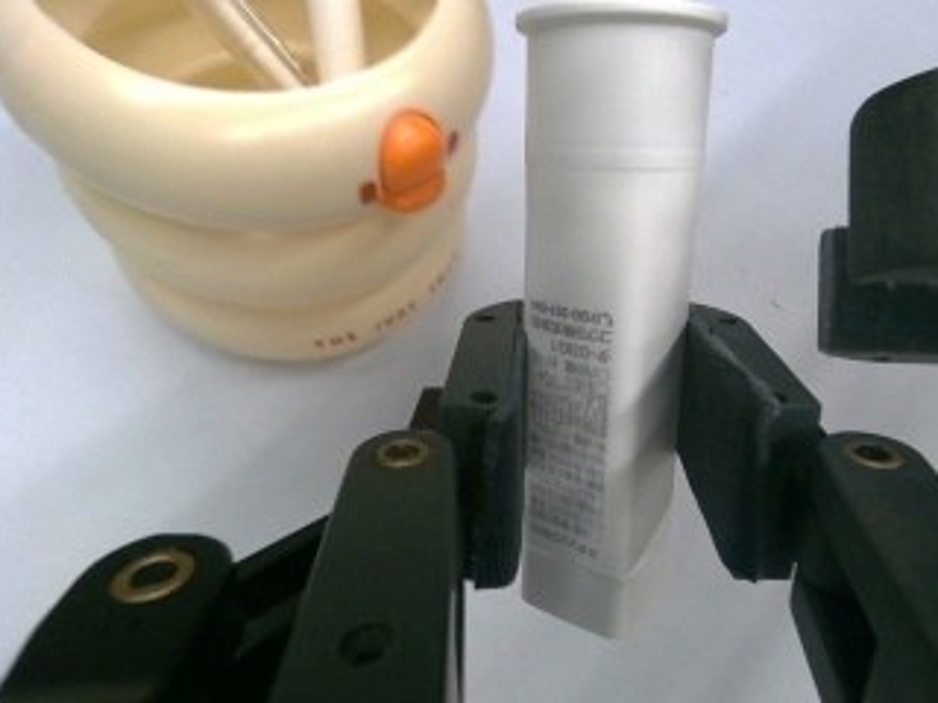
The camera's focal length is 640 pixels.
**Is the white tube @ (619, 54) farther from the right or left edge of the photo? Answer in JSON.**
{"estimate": "left"}

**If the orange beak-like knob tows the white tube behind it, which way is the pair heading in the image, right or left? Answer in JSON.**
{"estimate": "left"}

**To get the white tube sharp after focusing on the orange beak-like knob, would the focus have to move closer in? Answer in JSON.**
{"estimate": "yes"}

